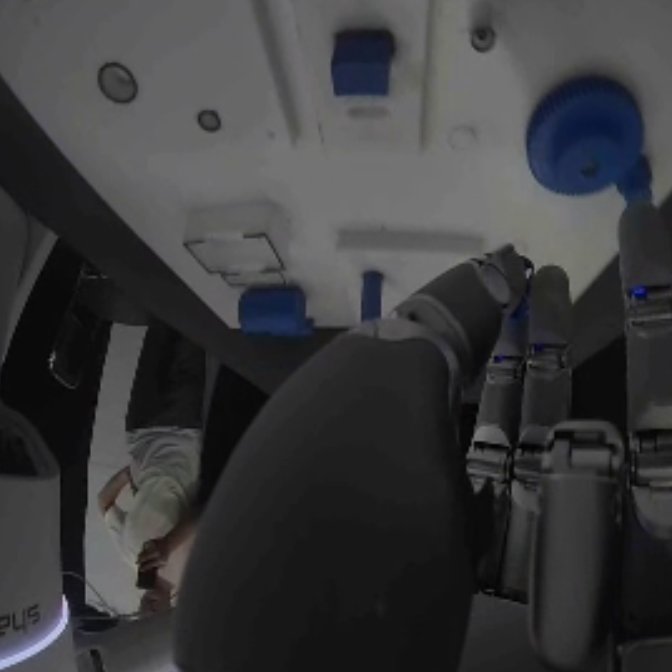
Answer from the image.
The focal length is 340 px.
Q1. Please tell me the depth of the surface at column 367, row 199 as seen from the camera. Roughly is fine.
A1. Its depth is about 20 cm.

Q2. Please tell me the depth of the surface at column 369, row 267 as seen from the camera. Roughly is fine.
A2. Its depth is about 24 cm.

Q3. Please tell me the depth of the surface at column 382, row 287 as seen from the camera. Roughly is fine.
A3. Its depth is about 25 cm.

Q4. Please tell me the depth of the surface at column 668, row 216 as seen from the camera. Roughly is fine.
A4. Its depth is about 15 cm.

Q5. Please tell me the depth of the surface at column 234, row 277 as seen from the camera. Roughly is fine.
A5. Its depth is about 28 cm.

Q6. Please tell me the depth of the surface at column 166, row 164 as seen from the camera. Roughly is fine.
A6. Its depth is about 19 cm.

